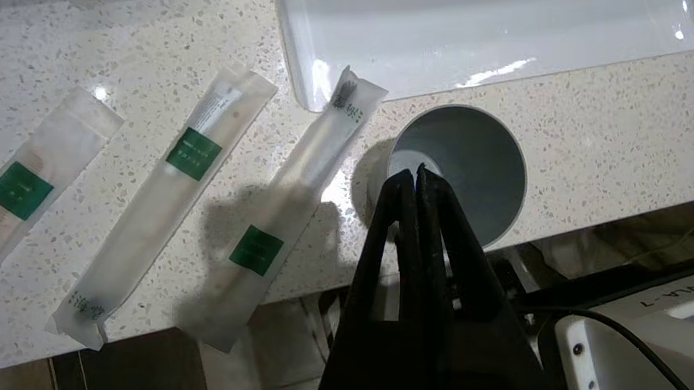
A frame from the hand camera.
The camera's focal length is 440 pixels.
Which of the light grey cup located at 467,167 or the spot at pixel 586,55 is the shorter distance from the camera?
The light grey cup located at 467,167

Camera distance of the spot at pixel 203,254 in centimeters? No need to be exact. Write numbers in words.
Thirty-one centimetres

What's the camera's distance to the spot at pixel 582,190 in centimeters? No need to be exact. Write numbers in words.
Thirty-five centimetres

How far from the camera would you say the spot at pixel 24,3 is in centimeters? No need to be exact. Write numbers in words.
Thirty-one centimetres

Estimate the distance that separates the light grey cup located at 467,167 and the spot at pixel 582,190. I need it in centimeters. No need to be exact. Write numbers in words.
Fourteen centimetres

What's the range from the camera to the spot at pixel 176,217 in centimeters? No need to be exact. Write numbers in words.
Thirty-one centimetres

